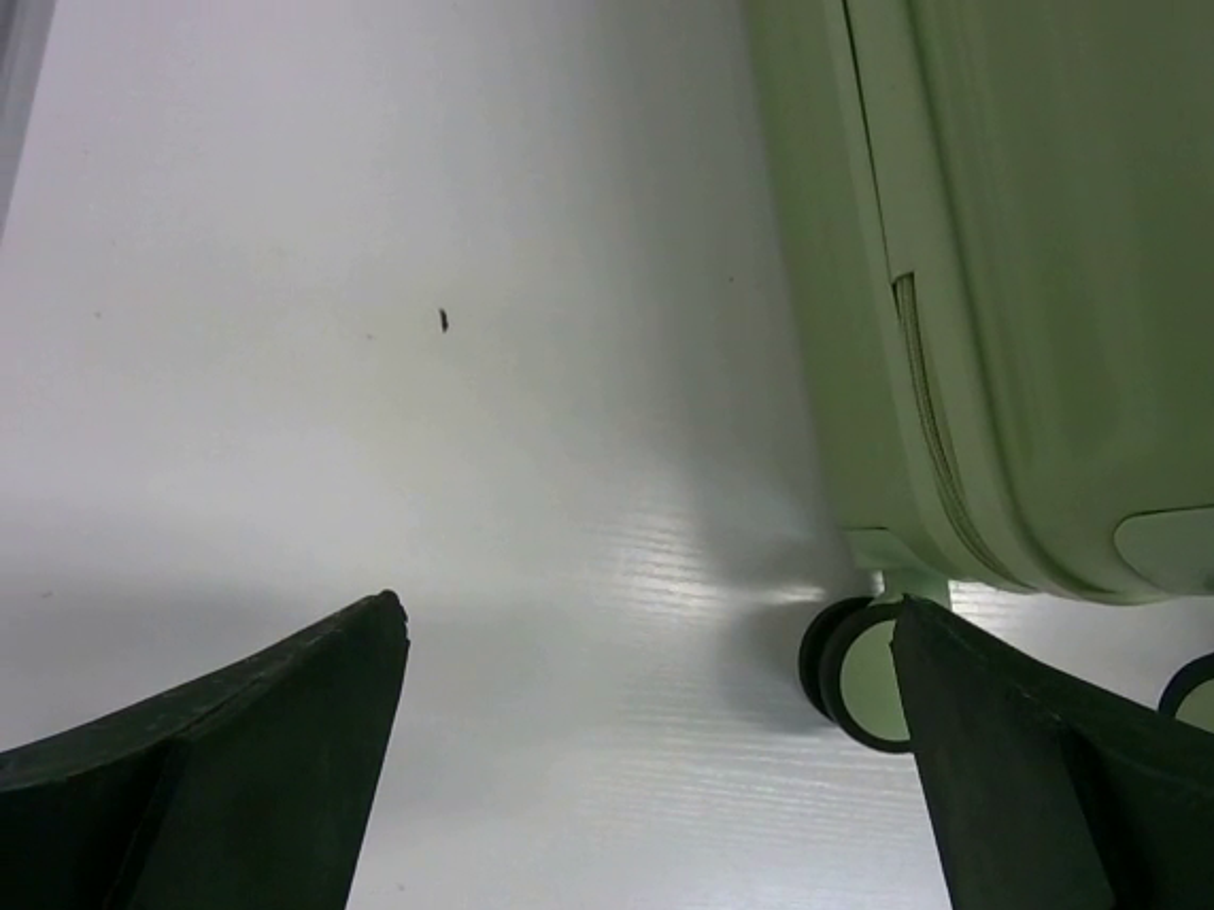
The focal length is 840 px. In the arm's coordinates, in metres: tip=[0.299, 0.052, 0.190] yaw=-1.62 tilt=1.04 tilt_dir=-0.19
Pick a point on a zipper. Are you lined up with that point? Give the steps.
Zipper: at (904, 288)
Where the gripper would land if lowered straight down: (566, 628)
Gap right in the picture ≈ 0.082 m
Gap up in the picture ≈ 0.090 m
Picture right, in the arm's axes = (cos(yaw), sin(yaw)) = (cos(-1.62), sin(-1.62)) = (-0.049, -0.999)
Picture up, in the arm's axes = (-sin(yaw), cos(yaw)) = (0.999, -0.049)
Move = gap right × picture right + gap up × picture up = 0.082 × (-0.049, -0.999) + 0.090 × (0.999, -0.049) = (0.086, -0.086) m
Goal = tip + move = (0.299, 0.052) + (0.086, -0.086) = (0.385, -0.034) m
Distance to move = √(0.086² + (-0.086)²) = 0.122 m
Lined up (within 0.02 m)? 0.122 ≥ 0.02, so no
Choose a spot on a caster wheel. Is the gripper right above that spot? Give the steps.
Caster wheel: at (857, 679)
Where the gripper would land if lowered straight down: (566, 628)
Gap right in the picture ≈ 0.103 m
Gap up in the picture ≈ -0.021 m
Picture right, in the arm's axes = (cos(yaw), sin(yaw)) = (cos(-1.62), sin(-1.62)) = (-0.049, -0.999)
Picture up, in the arm's axes = (-sin(yaw), cos(yaw)) = (0.999, -0.049)
Move = gap right × picture right + gap up × picture up = 0.103 × (-0.049, -0.999) + (-0.021) × (0.999, -0.049) = (-0.026, -0.102) m
Goal = tip + move = (0.299, 0.052) + (-0.026, -0.102) = (0.273, -0.050) m
Distance to move = √((-0.026)² + (-0.102)²) = 0.105 m
Lined up (within 0.02 m)? 0.105 ≥ 0.02, so no
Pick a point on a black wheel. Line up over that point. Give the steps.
Black wheel: at (804, 664)
Where the gripper would land if lowered straight down: (566, 628)
Gap right in the picture ≈ 0.097 m
Gap up in the picture ≈ -0.016 m
Picture right, in the arm's axes = (cos(yaw), sin(yaw)) = (cos(-1.62), sin(-1.62)) = (-0.049, -0.999)
Picture up, in the arm's axes = (-sin(yaw), cos(yaw)) = (0.999, -0.049)
Move = gap right × picture right + gap up × picture up = 0.097 × (-0.049, -0.999) + (-0.016) × (0.999, -0.049) = (-0.021, -0.096) m
Goal = tip + move = (0.299, 0.052) + (-0.021, -0.096) = (0.278, -0.044) m
Distance to move = √((-0.021)² + (-0.096)²) = 0.098 m
Lined up already (within 0.02 m)? 0.098 ≥ 0.02, so no
